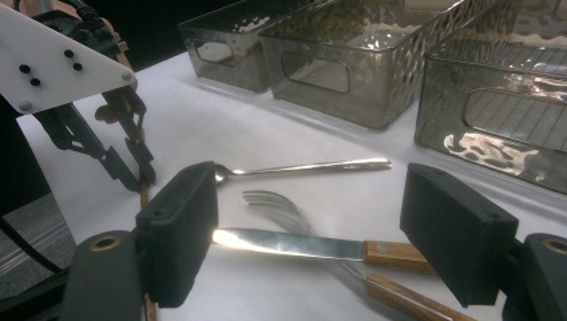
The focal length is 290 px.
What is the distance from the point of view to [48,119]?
0.679ft

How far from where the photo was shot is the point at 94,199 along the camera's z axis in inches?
10.12

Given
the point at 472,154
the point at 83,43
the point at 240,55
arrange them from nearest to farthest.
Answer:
the point at 83,43, the point at 472,154, the point at 240,55

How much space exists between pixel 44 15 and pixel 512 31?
46.7 centimetres

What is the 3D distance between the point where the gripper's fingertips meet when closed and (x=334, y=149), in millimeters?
155

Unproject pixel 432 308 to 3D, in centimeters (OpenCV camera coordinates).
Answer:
(7.1, 7.0, 13.6)

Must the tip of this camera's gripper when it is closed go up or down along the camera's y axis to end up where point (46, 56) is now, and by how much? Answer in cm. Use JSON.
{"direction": "up", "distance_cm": 6.0}

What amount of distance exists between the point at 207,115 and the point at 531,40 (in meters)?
0.403

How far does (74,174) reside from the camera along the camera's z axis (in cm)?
29.4

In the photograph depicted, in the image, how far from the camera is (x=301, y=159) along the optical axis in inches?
10.12

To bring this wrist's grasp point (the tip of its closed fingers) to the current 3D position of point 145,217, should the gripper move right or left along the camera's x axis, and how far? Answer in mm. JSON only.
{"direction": "left", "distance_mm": 41}

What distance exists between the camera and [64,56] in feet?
0.503

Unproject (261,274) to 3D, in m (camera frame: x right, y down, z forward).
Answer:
(-0.013, 0.070, 0.177)

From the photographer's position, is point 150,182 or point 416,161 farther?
point 150,182

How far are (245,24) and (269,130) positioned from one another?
10.99 inches

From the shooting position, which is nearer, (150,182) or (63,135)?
(63,135)

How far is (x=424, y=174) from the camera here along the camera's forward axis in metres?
0.090

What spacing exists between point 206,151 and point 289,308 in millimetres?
177

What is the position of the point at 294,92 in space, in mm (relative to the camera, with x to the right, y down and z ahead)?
(13, -74, 320)

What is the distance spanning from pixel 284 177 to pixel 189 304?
11.6 centimetres

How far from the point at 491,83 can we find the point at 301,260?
0.160 metres

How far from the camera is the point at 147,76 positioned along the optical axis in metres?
0.485

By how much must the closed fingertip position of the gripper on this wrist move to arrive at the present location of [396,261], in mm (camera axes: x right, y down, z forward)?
(53, 48, 44)

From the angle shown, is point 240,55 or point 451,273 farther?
point 240,55

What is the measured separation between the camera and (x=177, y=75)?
0.469m

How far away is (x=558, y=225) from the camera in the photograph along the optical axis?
0.171m

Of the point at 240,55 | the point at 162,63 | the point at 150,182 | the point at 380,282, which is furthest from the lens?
the point at 162,63
